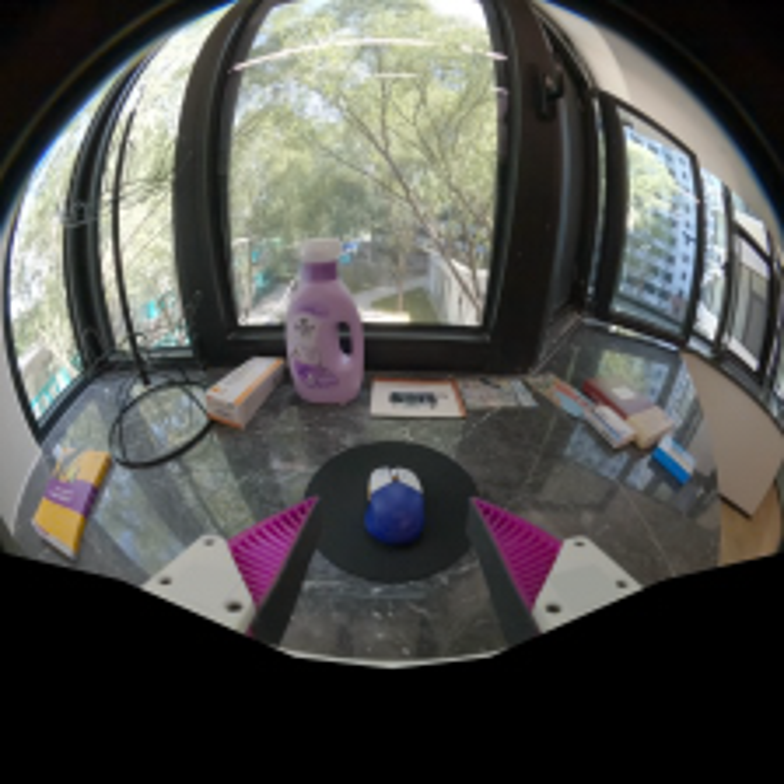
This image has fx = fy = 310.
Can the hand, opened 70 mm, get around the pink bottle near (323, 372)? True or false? false
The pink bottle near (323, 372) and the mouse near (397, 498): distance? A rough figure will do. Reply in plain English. Between the pink bottle near (323, 372) and the mouse near (397, 498), the distance is 26 cm.
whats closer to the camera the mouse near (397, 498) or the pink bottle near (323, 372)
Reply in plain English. From the camera's viewpoint, the closer of the mouse near (397, 498) and the pink bottle near (323, 372) is the mouse.
